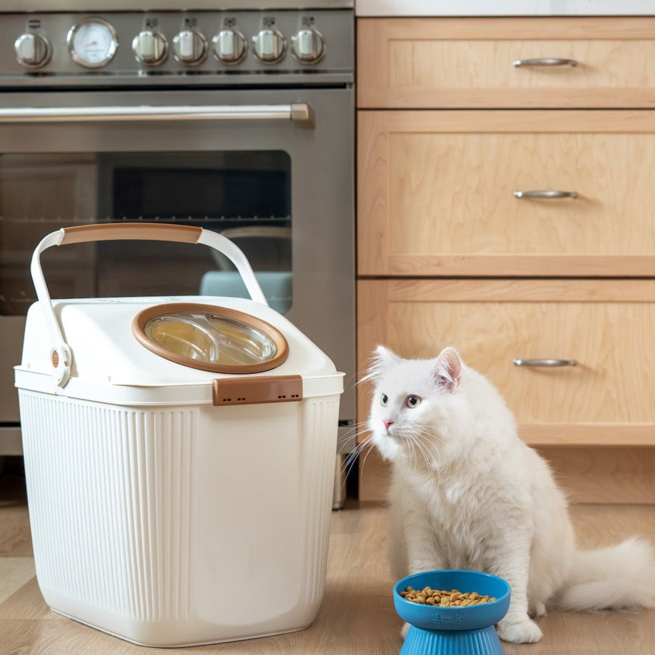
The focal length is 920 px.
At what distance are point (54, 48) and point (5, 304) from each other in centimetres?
55

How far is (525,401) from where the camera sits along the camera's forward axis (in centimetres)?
197

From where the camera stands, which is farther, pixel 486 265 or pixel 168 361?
pixel 486 265

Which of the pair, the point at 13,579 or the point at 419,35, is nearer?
the point at 13,579

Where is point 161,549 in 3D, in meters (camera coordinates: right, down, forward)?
(-0.21, 0.27, 1.15)

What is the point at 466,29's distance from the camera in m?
1.94

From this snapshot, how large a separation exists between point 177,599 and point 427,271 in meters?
1.00

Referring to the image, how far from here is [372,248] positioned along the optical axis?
1.97 metres

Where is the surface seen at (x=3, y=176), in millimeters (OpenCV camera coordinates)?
(-690, -322, 1946)

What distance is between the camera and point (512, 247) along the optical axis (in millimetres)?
1964

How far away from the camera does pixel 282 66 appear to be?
1914 millimetres

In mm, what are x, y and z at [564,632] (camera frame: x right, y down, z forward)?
(324, 416, 1283)

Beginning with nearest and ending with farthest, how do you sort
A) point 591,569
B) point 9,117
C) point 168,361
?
point 168,361 < point 591,569 < point 9,117

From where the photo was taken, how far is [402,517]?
1.33 meters

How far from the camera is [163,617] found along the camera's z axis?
118 cm

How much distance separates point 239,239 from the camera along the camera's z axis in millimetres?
1962

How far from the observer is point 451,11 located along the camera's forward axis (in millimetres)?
1930

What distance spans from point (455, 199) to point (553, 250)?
24 centimetres

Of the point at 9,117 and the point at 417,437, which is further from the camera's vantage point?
the point at 9,117

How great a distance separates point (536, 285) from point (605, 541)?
54 cm

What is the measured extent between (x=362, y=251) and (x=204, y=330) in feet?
2.48

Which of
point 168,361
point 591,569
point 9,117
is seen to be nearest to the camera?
point 168,361

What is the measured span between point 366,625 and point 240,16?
125 cm
